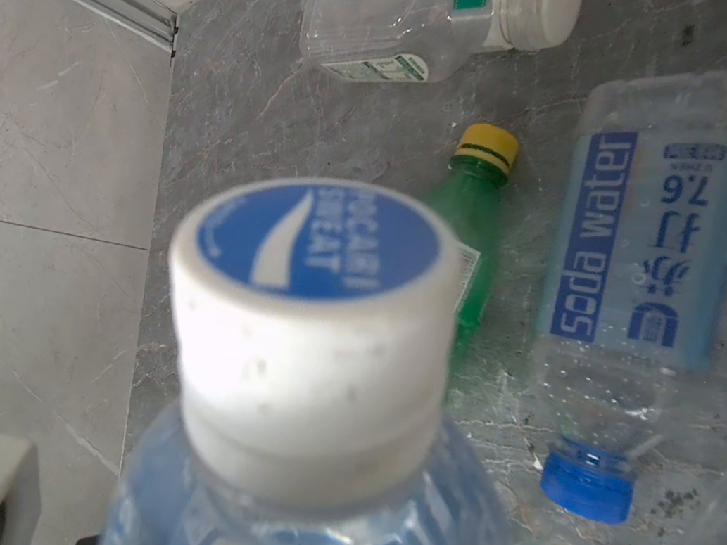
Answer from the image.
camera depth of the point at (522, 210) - 11 in
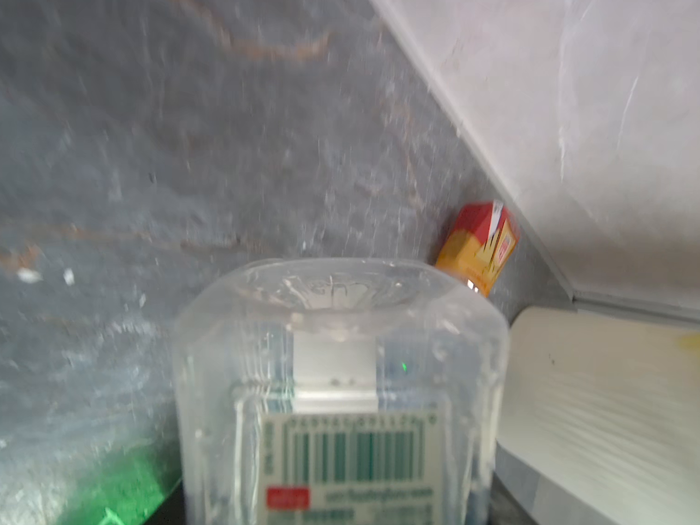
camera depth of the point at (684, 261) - 18 in
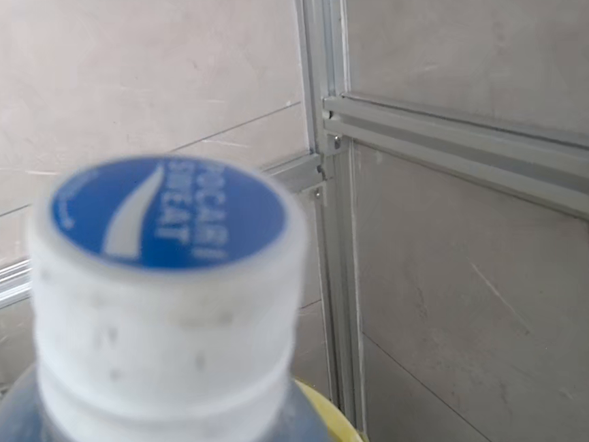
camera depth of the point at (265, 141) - 21 in
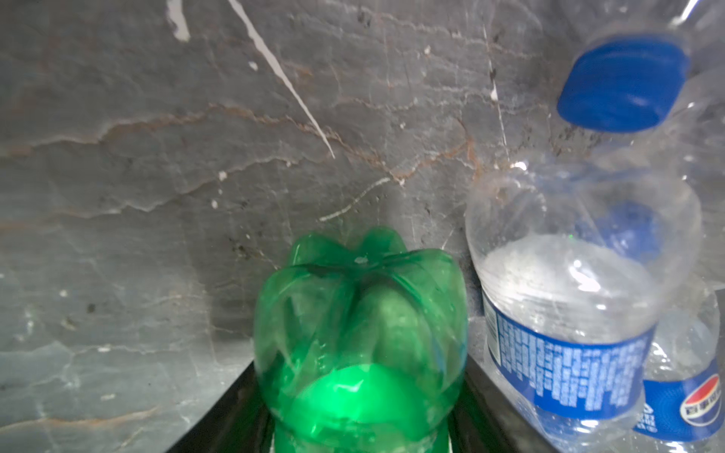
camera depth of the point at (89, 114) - 3 in
